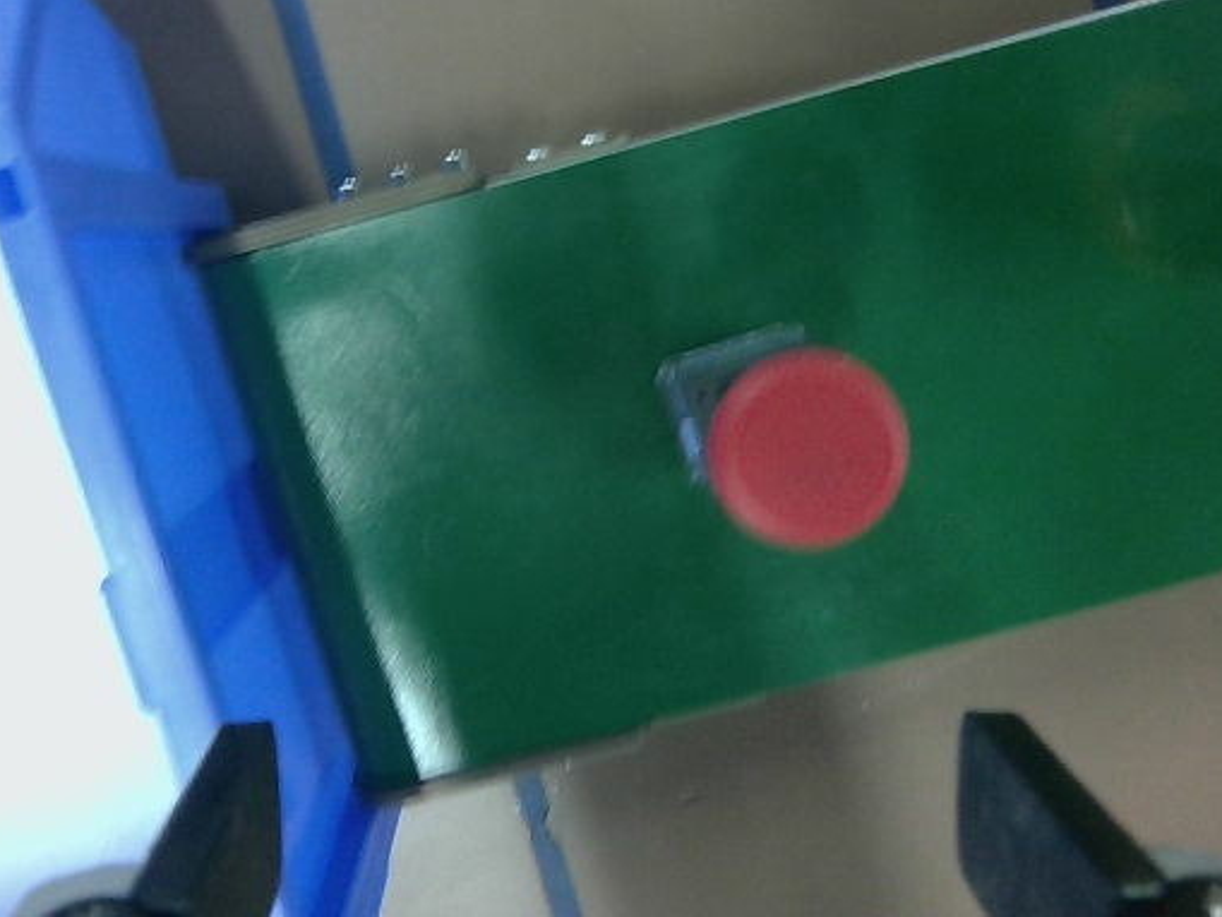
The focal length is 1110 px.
width across the red button @ x=807, y=435 (cm) = 4.2
